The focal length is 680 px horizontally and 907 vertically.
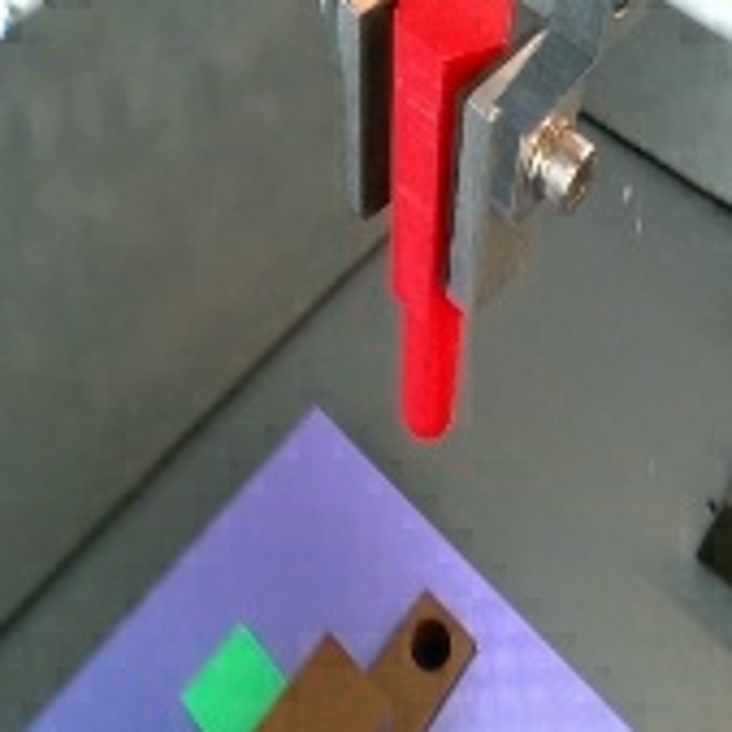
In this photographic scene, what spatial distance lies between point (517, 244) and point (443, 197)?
0.058 feet

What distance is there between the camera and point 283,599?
33.1 cm

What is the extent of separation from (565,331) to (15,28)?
373mm

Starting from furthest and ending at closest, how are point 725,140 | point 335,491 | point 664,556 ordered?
point 725,140, point 664,556, point 335,491

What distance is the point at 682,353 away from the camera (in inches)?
18.44

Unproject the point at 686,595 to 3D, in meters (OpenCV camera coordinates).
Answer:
(0.185, 0.099, 0.383)

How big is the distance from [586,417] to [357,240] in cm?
19.0

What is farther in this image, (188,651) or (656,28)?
(656,28)

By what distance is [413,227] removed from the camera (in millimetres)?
137

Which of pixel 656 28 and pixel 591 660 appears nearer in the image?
pixel 591 660

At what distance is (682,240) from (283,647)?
0.392 metres

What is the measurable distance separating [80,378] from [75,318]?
0.088ft

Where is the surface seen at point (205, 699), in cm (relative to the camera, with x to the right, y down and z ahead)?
(-6.0, 9.3, 25.5)

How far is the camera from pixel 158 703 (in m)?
0.308

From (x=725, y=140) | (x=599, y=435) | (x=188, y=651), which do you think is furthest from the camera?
(x=725, y=140)

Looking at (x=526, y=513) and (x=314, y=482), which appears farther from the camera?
(x=526, y=513)

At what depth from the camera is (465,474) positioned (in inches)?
16.76

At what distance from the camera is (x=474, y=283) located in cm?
12.9

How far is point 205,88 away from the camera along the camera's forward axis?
1.454 feet

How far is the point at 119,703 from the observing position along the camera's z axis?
0.308 m

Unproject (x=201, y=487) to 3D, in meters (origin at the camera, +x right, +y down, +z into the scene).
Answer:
(-0.102, 0.056, 0.425)

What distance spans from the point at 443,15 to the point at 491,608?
25.3 cm

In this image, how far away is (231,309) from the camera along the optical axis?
453 mm
